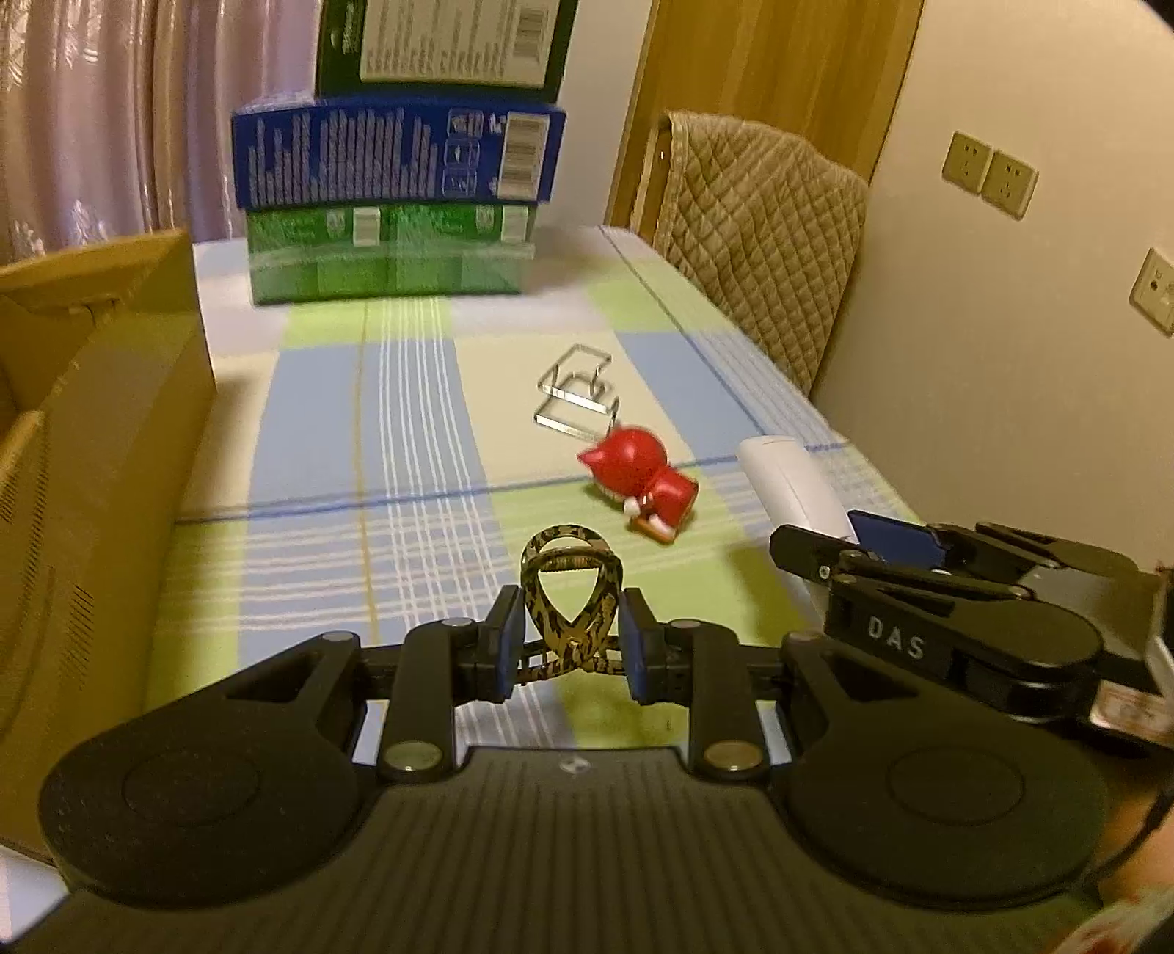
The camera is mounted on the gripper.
Would the cardboard box at 299,150 be in the half of this photo touching the neighbouring image if the neighbour went on the left?
A: yes
B: no
Answer: A: yes
Is the cardboard box at 299,150 less likely than the red figurine to fit entirely within the robot hand?
A: yes
B: no
Answer: A: yes
